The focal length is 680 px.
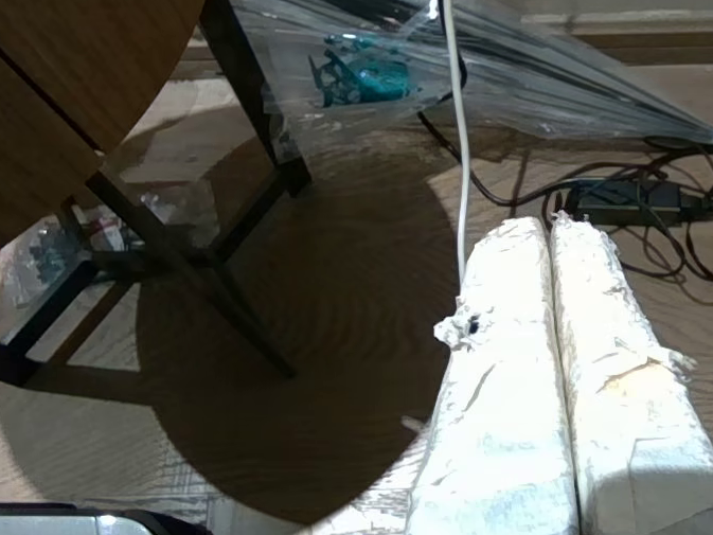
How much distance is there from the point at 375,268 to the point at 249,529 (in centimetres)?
29.0

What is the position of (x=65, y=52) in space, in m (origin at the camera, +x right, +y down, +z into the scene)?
(-0.108, -0.081, 0.283)

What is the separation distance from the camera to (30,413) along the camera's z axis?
76.0cm

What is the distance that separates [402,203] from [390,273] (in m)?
0.08

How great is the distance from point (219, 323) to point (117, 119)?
0.46 m

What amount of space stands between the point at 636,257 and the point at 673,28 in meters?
0.27

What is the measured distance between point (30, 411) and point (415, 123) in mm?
512

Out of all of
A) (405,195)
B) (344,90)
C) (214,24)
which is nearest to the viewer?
(214,24)

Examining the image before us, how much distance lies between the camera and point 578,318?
0.09 m

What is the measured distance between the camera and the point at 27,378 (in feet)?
2.53

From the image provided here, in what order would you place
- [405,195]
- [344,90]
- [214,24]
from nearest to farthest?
[214,24] → [344,90] → [405,195]

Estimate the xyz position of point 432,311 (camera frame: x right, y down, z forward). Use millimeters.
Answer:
(83, 48, 732)

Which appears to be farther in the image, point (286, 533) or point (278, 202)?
point (278, 202)

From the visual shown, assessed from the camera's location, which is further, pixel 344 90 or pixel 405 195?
pixel 405 195

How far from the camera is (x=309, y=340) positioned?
0.74 meters

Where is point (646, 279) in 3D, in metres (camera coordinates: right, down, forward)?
(0.312, 0.012, 0.695)

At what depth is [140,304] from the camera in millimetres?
783

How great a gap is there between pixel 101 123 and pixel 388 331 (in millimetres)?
459

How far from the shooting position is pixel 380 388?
0.71 meters

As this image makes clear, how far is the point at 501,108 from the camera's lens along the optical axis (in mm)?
697

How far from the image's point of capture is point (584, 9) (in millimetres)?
730

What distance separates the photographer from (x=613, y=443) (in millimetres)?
74
